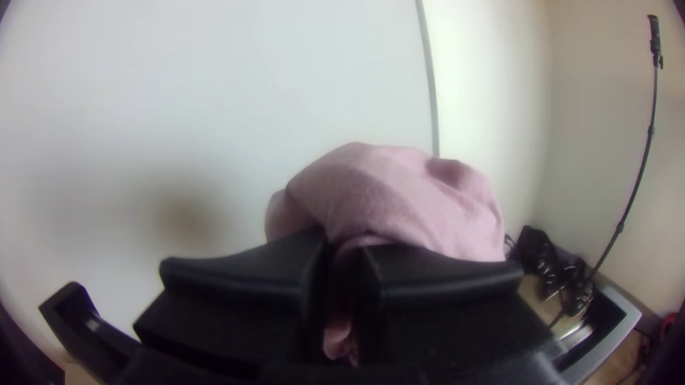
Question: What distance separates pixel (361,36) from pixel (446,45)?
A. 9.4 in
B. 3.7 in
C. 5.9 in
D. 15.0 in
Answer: A.

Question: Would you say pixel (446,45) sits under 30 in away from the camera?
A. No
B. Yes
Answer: B.

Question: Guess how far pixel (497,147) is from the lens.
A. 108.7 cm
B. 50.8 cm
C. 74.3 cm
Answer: C.

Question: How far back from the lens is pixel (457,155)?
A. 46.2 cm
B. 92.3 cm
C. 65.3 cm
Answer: C.

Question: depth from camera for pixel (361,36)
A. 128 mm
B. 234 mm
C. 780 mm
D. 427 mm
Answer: D.

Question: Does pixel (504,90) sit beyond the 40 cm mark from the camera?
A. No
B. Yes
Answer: B.

